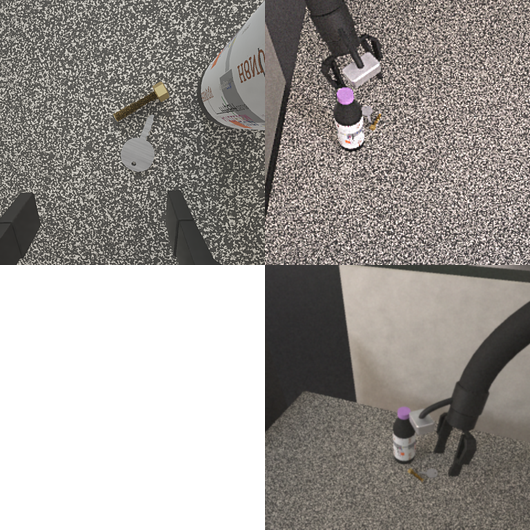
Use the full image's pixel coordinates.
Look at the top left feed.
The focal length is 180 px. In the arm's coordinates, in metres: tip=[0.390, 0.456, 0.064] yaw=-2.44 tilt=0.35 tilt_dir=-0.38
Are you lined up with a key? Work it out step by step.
Key: pixel (139, 150)
Where the gripper would land: (119, 182)
Gap right in the image ≈ 0.019 m
Gap up in the image ≈ 0.029 m
Image right, in the arm's axes = (cos(yaw), sin(yaw)) = (cos(-2.44), sin(-2.44)) = (-0.764, -0.645)
Image up, in the arm's axes = (-sin(yaw), cos(yaw)) = (0.645, -0.764)
Move = gap right × image right + gap up × image up = 0.019 × (-0.764, -0.645) + 0.029 × (0.645, -0.764) = (0.004, -0.034) m
New position = tip + move = (0.390, 0.456) + (0.004, -0.034) = (0.394, 0.422) m
Length of the move = √(0.004² + (-0.034)²) = 0.034 m
Lined up (within 0.02 m)? 0.034 ≥ 0.02, so no
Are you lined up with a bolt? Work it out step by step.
Bolt: pixel (157, 93)
Where the gripper would land: (119, 182)
Gap right in the image ≈ 0.034 m
Gap up in the image ≈ 0.073 m
Image right, in the arm's axes = (cos(yaw), sin(yaw)) = (cos(-2.44), sin(-2.44)) = (-0.764, -0.645)
Image up, in the arm's axes = (-sin(yaw), cos(yaw)) = (0.645, -0.764)
Move = gap right × image right + gap up × image up = 0.034 × (-0.764, -0.645) + 0.073 × (0.645, -0.764) = (0.021, -0.078) m
New position = tip + move = (0.390, 0.456) + (0.021, -0.078) = (0.411, 0.378) m
Length of the move = √(0.021² + (-0.078)²) = 0.081 m
Lined up (within 0.02 m)? 0.081 ≥ 0.02, so no
